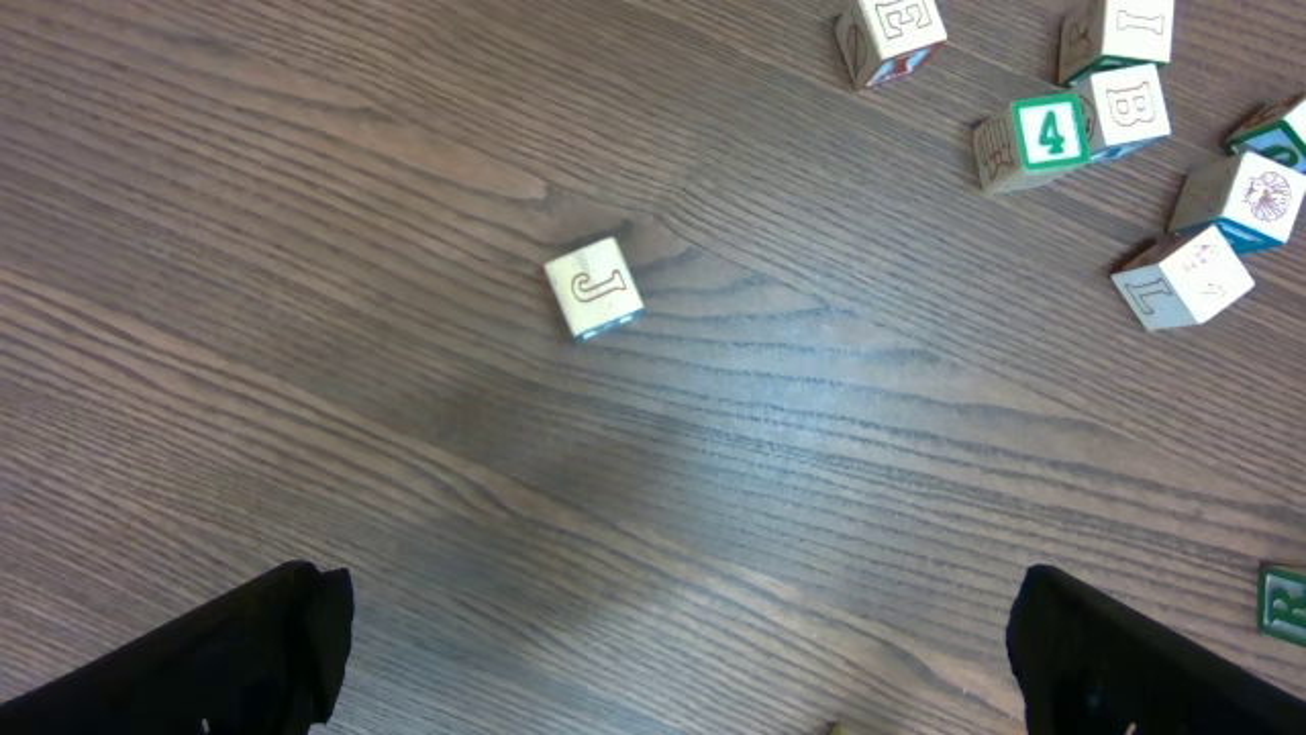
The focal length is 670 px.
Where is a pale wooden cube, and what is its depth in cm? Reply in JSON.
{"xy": [592, 282], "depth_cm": 25.6}
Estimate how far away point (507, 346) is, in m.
0.283
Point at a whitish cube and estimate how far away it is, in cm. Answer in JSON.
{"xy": [1117, 33], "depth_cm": 27.2}
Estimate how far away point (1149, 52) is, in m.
0.272
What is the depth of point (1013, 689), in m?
0.289
